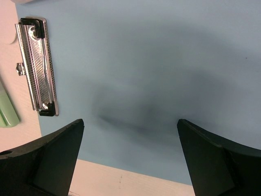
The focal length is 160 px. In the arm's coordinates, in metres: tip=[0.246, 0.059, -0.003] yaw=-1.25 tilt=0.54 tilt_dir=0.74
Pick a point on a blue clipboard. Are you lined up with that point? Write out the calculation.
Blue clipboard: at (143, 61)
Where the gripper would land: (133, 118)
Offset right in the image ≈ 0.009 m
Offset up in the image ≈ 0.056 m
Image right, in the arm's axes = (cos(yaw), sin(yaw)) = (cos(-1.25), sin(-1.25)) = (0.315, -0.949)
Image up, in the arm's axes = (-sin(yaw), cos(yaw)) = (0.949, 0.315)
Move = offset right × image right + offset up × image up = 0.009 × (0.315, -0.949) + 0.056 × (0.949, 0.315) = (0.056, 0.009) m
Goal = tip + move = (0.246, 0.059) + (0.056, 0.009) = (0.302, 0.068) m
Length of the move = √(0.056² + 0.009²) = 0.057 m
Lined up (within 0.02 m)? 0.057 ≥ 0.02, so no
